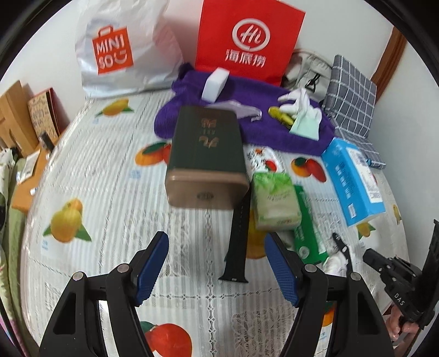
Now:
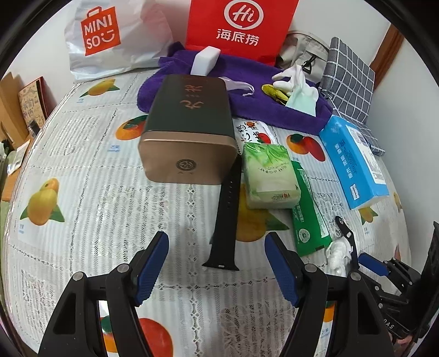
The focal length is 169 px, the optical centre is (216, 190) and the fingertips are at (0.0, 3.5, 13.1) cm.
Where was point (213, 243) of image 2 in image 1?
[227, 260]
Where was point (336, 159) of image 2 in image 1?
[336, 180]
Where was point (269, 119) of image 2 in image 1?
[276, 145]
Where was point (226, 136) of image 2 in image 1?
[239, 172]
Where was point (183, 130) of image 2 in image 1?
[203, 167]
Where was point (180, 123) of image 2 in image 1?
[201, 162]
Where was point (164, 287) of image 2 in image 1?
[186, 297]
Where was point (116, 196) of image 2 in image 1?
[141, 219]
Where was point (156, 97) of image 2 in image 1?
[176, 131]
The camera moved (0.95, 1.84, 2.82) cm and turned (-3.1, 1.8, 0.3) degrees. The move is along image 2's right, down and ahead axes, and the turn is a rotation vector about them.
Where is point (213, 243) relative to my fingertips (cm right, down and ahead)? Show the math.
In image 1: (227, 260)
Lens distortion: small
Corrected for the turn = (227, 260) rotated by (3.1, -1.8, -0.3) degrees = (222, 249)
Disparity in x = 222 − 213 = 9 px, too small to triangulate
Estimated depth ≈ 14.8 cm
Right of the camera = (x − centre x) × depth / focal length = (213 − 216) × 14.8 / 169 = -0.3 cm
Down from the camera = (y − centre y) × depth / focal length = (243 − 190) × 14.8 / 169 = 4.6 cm
From the fingertips = (right, down, depth) − fingertips = (-0.3, 4.6, 14.8) − (0.0, 3.5, 13.1) = (-0.3, 1.1, 1.7) cm
Is that point where the fingertips would close? maybe
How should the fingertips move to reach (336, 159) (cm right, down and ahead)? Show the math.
In image 1: (336, 180)
Lens distortion: too large to triangulate
Estimated depth ≈ 23.0 cm
Right of the camera ≈ 20.2 cm
Down from the camera ≈ -5.2 cm
From the fingertips = (right, down, depth) − fingertips = (20.2, -5.2, 23.0) − (0.0, 3.5, 13.1) = (20.2, -8.7, 9.9) cm
Is that point where the fingertips would close? no
